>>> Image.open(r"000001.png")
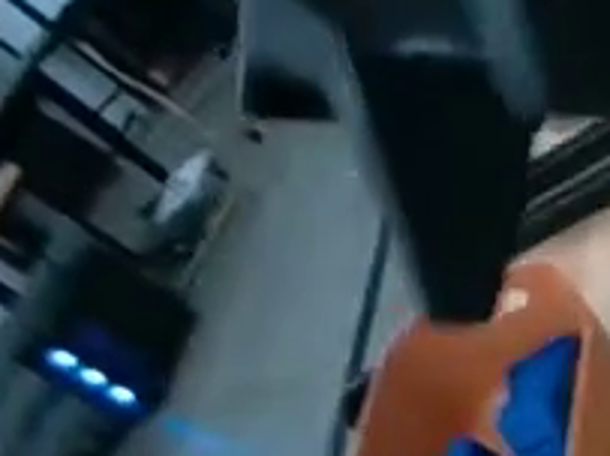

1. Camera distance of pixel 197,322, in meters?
4.08 m
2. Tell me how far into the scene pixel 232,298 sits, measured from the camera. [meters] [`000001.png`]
3.88 m
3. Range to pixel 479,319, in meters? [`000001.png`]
0.15 m
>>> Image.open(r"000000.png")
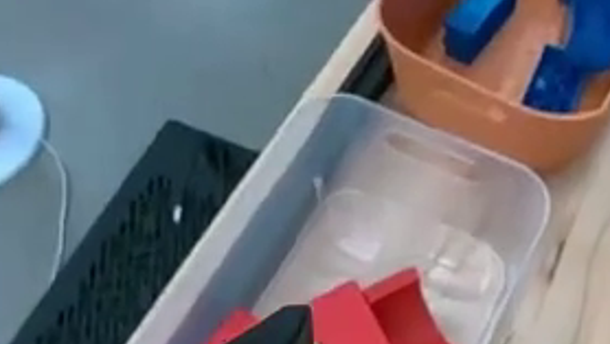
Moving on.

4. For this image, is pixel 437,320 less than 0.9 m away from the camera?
yes
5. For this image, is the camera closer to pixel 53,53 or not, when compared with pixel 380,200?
no
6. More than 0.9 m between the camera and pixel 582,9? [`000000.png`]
no
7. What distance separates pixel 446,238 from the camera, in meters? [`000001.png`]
0.15 m
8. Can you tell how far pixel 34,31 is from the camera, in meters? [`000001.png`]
4.82 m
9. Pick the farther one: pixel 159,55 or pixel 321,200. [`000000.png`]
pixel 159,55
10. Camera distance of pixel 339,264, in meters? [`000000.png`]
0.41 m
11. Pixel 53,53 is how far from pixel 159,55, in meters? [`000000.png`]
0.23 m
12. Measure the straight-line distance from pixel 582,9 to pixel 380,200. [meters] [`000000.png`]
0.19 m
